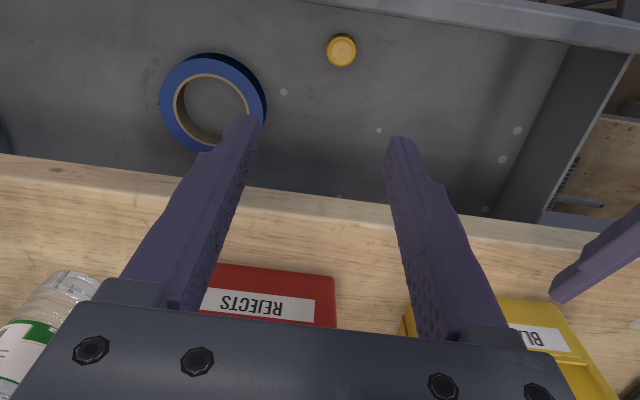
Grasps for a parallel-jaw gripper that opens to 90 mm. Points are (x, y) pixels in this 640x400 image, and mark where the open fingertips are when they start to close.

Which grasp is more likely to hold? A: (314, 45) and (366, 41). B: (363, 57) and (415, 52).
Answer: A

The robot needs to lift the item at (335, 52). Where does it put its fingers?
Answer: [[316, 50], [365, 45]]

